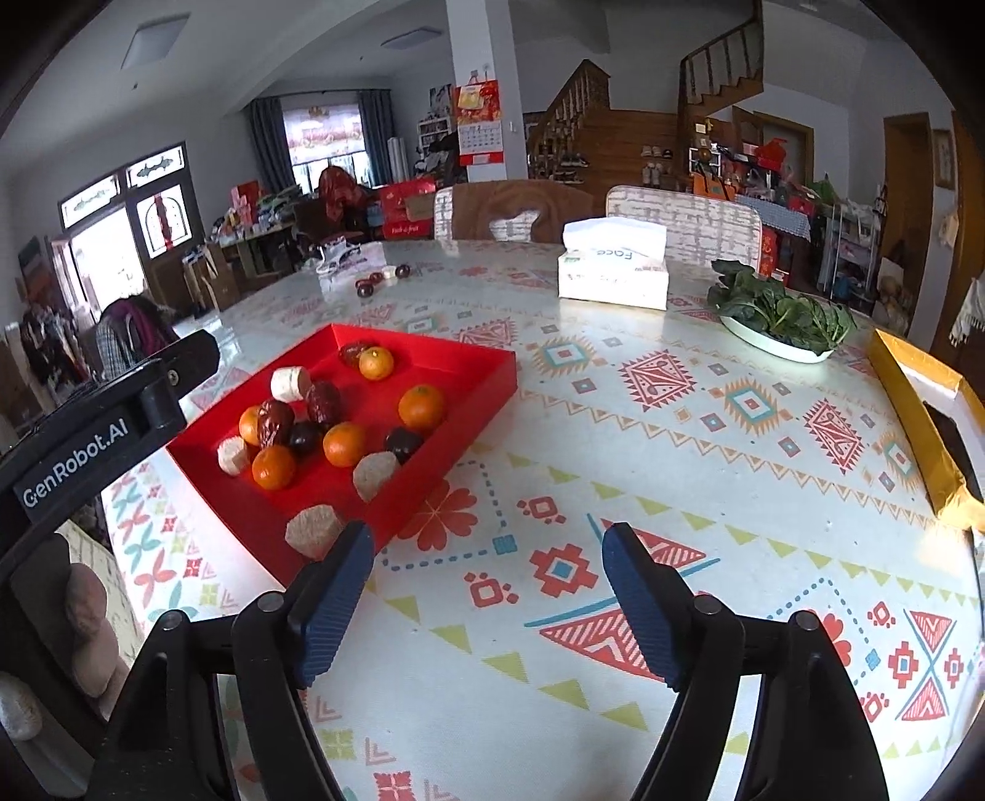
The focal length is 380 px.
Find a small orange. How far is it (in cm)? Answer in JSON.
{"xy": [343, 446], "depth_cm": 24.4}
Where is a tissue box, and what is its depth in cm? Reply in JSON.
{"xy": [620, 276], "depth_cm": 41.2}
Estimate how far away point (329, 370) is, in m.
0.38
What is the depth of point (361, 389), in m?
0.34
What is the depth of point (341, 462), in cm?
24.6
